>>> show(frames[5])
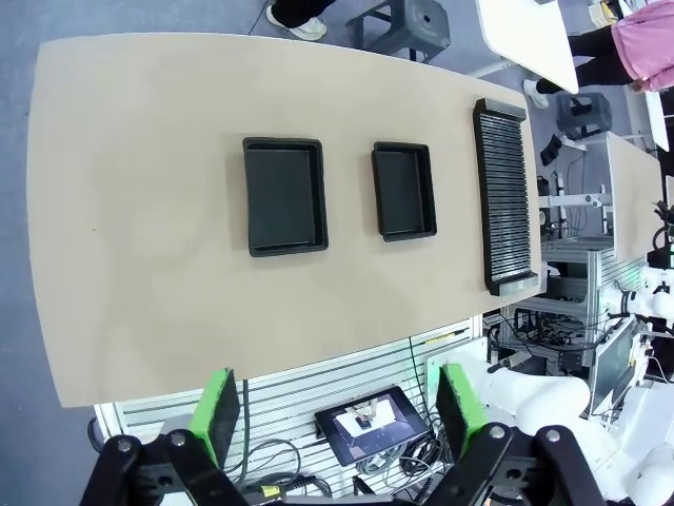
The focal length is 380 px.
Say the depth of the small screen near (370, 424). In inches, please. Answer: 32.8 inches, roughly.
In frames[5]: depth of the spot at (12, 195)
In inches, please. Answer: The spot at (12, 195) sits about 39.7 inches away.
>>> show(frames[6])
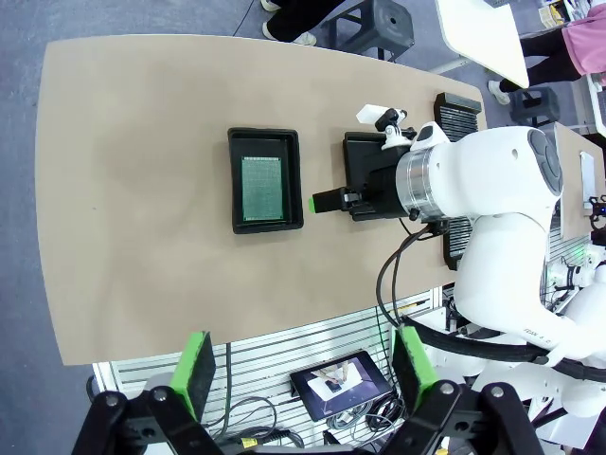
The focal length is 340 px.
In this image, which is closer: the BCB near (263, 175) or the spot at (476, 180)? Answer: The spot at (476, 180) is closest.
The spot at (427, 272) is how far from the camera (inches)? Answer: Around 33.8 inches.
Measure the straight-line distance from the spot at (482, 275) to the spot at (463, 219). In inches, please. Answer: Just about 25.1 inches.
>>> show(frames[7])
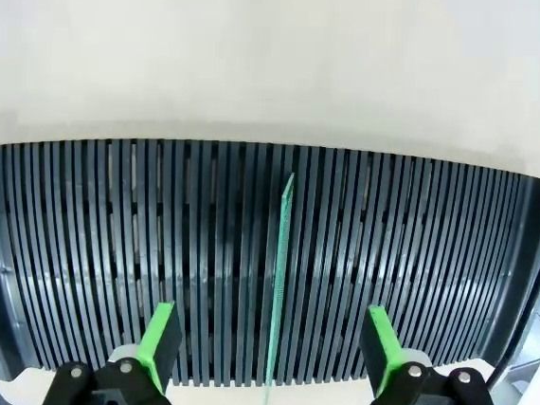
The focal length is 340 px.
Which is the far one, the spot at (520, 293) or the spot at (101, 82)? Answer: Probably the spot at (520, 293).
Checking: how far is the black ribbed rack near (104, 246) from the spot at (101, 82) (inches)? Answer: Best guess: 4.2 inches.
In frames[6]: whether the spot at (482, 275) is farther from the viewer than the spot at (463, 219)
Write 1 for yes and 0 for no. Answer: 0
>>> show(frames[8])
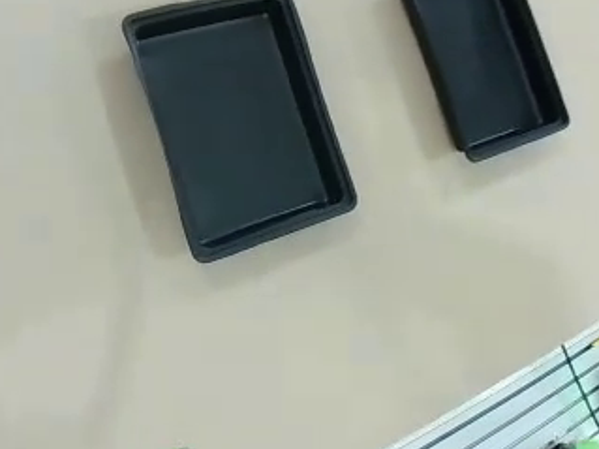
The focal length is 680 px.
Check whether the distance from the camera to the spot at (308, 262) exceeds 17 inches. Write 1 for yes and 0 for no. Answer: 1
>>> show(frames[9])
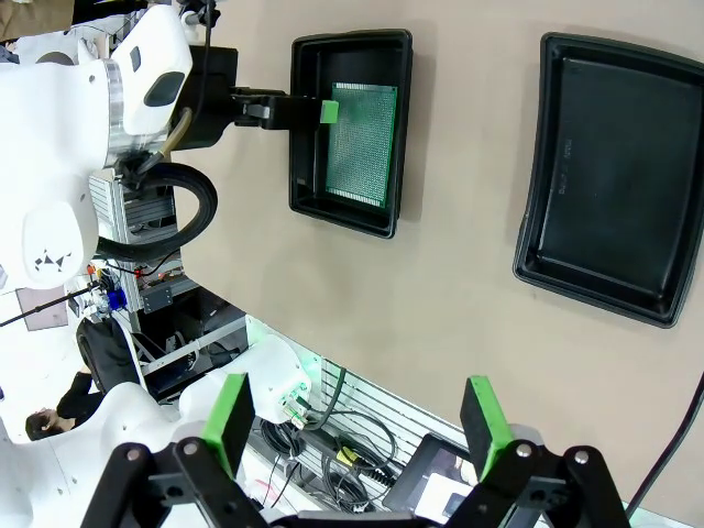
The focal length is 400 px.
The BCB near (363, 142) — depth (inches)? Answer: Roughly 15.0 inches from the viewpoint.
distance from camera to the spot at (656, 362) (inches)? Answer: Approximately 10.0 inches.
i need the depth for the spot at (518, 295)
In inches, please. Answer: Its depth is about 12.9 inches.
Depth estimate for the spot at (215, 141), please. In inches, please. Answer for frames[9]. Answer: It's about 11.8 inches away.
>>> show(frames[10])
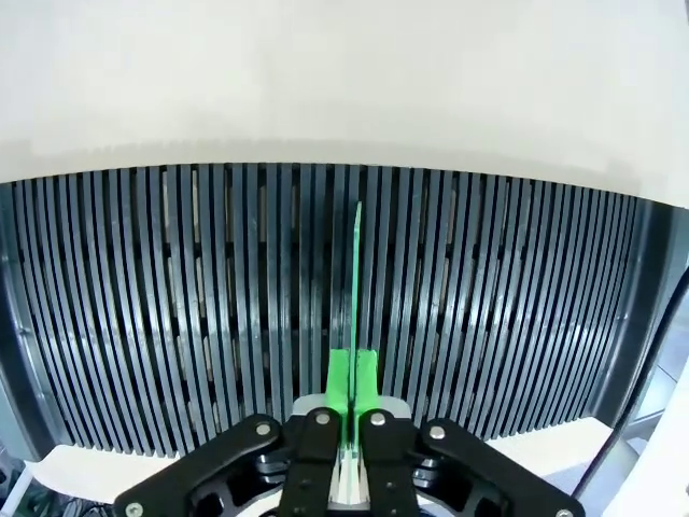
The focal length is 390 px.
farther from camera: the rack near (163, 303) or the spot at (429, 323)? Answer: The spot at (429, 323) is more distant.
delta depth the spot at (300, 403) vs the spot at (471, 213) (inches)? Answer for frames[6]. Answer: That's about 21.0 inches.
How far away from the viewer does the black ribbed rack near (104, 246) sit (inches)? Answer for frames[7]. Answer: Looks like 7.6 inches.
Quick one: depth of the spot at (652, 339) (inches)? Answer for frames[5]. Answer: I'd estimate 79.6 inches.
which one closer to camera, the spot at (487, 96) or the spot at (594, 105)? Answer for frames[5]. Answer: The spot at (487, 96), I think.
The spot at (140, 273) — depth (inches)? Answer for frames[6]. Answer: Approximately 21.5 inches.
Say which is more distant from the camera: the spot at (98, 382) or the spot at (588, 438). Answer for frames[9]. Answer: The farther one is the spot at (98, 382).
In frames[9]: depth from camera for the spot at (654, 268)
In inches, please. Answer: Around 9.4 inches.
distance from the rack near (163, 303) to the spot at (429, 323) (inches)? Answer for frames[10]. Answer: That's roughly 5.6 inches.
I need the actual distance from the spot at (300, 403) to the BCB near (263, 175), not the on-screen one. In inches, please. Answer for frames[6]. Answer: ~24.6 inches
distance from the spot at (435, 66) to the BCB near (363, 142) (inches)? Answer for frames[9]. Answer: Somewhere around 4.2 inches.
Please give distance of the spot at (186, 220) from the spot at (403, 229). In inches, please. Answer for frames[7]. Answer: That's roughly 5.7 inches.
